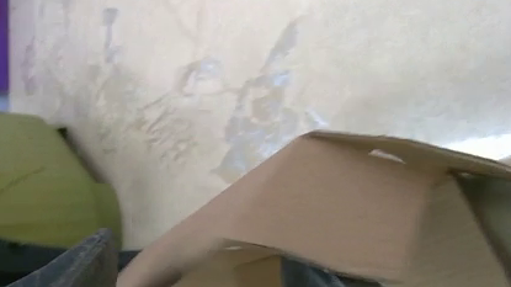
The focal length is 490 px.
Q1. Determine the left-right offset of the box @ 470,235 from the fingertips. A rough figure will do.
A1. right 12 cm

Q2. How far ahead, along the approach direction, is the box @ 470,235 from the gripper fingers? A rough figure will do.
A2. 3 cm

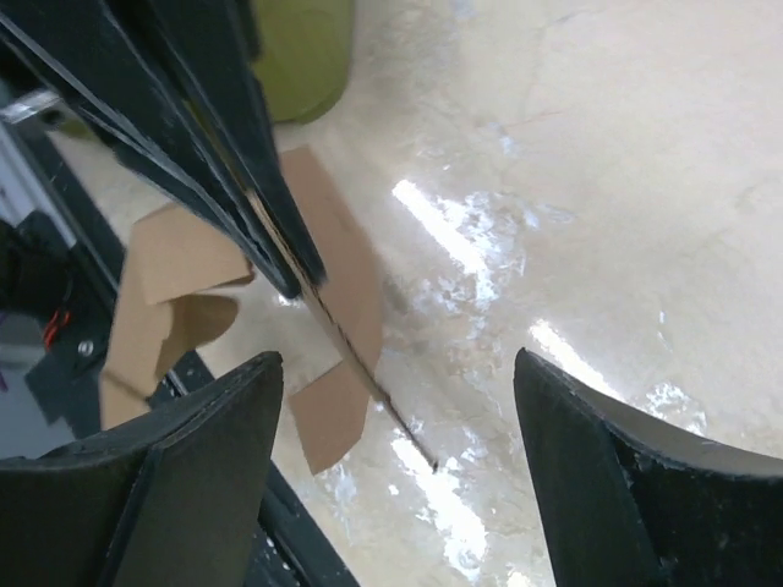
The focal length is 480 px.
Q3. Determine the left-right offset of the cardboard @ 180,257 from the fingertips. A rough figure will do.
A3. left 10 cm

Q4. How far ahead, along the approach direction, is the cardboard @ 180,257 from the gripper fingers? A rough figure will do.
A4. 8 cm

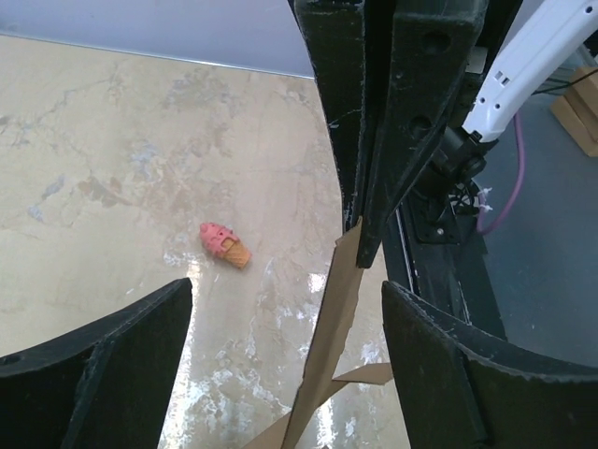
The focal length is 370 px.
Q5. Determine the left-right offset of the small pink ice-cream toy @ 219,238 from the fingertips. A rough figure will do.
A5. left 9 cm

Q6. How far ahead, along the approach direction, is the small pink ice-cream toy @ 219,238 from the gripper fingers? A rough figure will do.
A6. 20 cm

